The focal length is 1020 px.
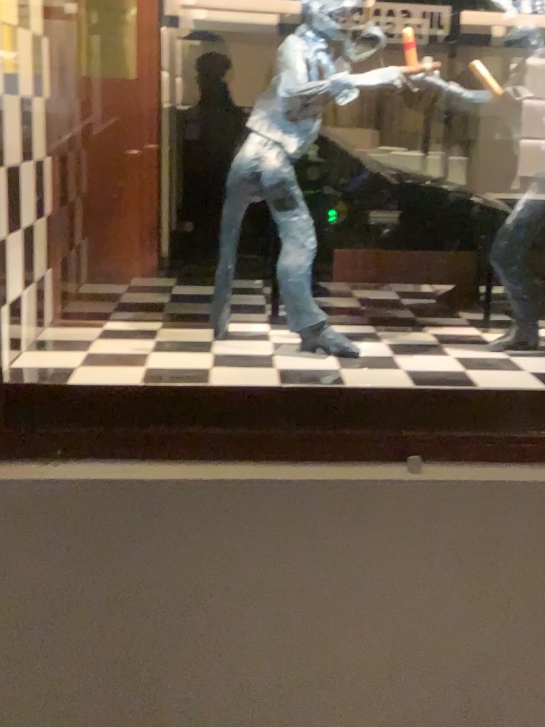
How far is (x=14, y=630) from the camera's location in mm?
2206

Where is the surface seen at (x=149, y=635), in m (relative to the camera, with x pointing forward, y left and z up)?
(2.23, 0.26, -0.58)

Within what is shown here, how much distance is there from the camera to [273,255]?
2552 mm

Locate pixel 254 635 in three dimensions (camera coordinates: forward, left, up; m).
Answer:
(2.24, 0.04, -0.59)

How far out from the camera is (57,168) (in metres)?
2.98

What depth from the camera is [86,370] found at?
228 cm

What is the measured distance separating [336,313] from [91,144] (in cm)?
93

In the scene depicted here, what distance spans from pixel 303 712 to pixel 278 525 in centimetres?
45

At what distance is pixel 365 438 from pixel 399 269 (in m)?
1.67

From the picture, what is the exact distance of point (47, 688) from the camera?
88.2 inches

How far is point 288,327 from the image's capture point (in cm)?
256

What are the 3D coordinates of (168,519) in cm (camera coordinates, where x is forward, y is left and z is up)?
(217, 22, -33)

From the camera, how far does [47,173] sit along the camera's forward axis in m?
2.97

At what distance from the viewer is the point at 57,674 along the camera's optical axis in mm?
2235

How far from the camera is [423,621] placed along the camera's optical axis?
2.25 meters
